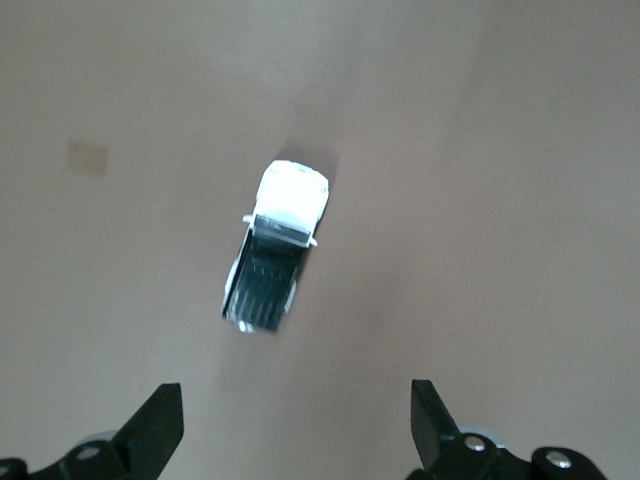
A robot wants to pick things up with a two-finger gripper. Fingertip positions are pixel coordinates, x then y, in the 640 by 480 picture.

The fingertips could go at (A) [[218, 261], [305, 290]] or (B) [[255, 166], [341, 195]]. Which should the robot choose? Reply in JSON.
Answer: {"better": "A", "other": "off_balance"}

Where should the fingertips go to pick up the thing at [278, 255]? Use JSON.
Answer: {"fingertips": [[235, 226], [325, 256]]}

